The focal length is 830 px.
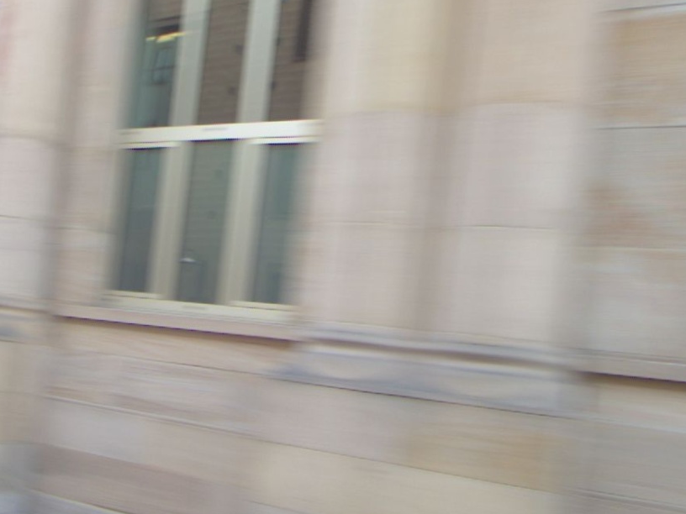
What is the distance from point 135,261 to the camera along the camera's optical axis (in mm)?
6224

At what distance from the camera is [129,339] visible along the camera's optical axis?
19.0 ft

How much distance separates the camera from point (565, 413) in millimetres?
4267

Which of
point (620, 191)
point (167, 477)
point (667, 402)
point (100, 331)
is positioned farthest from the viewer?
point (100, 331)

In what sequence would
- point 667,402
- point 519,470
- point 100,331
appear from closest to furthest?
point 519,470 → point 667,402 → point 100,331

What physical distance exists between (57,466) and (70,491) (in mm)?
214

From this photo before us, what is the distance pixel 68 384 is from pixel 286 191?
207 centimetres

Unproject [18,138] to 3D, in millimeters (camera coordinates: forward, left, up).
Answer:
(5980, 2400, 858)

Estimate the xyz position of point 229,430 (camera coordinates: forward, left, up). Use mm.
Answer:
(5264, 727, -1075)

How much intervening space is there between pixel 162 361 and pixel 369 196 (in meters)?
1.91

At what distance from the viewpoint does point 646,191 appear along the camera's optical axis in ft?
15.6

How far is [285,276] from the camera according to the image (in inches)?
222

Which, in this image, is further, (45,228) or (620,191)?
(45,228)

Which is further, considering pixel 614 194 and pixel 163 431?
pixel 163 431

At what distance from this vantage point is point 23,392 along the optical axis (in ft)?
18.7

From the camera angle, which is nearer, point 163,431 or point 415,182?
point 415,182

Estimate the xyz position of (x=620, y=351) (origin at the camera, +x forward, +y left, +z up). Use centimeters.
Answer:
(470, -143, -50)

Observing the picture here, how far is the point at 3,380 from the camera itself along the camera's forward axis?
554 cm

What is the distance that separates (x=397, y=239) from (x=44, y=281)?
2.86 metres

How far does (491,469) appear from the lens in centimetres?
422

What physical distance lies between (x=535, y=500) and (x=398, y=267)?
137 centimetres

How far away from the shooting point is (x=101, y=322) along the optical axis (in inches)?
230

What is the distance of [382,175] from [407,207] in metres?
0.22
